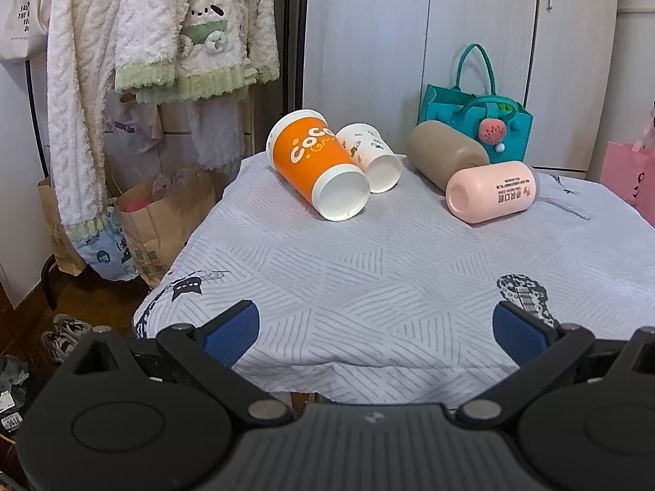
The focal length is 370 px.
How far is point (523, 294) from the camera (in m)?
0.288
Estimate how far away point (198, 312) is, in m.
0.231
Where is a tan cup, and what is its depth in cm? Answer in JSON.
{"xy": [443, 154], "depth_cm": 42.1}
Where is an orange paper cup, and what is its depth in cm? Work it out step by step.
Location: (313, 160)
Endpoints: (292, 186), (345, 147)
Size in the image = √((345 - 292)² + (186 - 147)²) = 66 px
Real size ≈ 7.0 cm
Depth = focal length × real size / size in the image = 370 × 7.0 / 66 = 39.2 cm
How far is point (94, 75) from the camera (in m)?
0.611
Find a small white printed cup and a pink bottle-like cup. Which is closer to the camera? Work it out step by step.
Small white printed cup: pixel (373, 156), depth ≈ 41.6 cm
Pink bottle-like cup: pixel (492, 189), depth ≈ 36.8 cm
Compare the depths: 36.8 < 41.6
Answer: pink bottle-like cup
